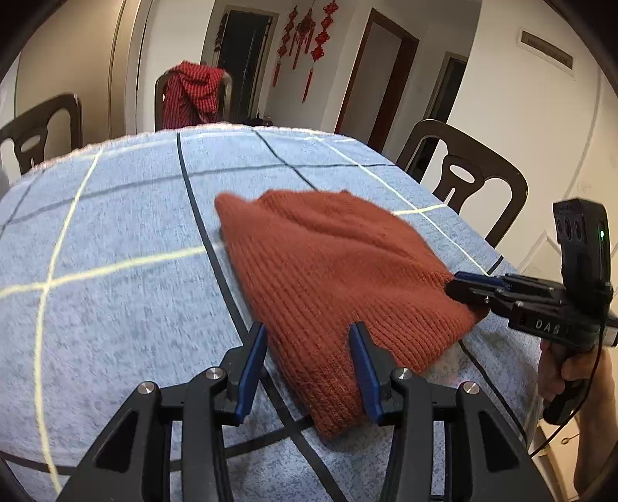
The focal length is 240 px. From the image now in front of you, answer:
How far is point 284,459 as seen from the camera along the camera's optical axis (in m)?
0.094

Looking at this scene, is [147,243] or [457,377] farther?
[147,243]

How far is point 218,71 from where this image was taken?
804mm

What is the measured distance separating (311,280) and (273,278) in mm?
23

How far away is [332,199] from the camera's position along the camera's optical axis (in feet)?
0.764

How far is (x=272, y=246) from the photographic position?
0.530 ft

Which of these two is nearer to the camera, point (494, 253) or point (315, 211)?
point (315, 211)

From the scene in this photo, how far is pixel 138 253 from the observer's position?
0.557ft

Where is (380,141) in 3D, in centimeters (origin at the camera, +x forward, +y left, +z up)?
(265.8, -96.4, 159.7)

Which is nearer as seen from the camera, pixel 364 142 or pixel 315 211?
pixel 315 211

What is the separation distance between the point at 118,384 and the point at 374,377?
0.139m

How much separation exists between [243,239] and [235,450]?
0.451 feet

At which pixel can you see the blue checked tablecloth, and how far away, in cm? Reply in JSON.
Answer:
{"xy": [116, 317], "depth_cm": 12.5}

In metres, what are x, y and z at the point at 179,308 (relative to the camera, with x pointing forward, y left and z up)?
(0.147, 0.087, -0.029)

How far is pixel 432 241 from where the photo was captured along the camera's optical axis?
0.296 m

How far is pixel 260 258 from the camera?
15.7 centimetres

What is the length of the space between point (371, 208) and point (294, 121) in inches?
108.62

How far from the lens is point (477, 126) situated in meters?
0.952
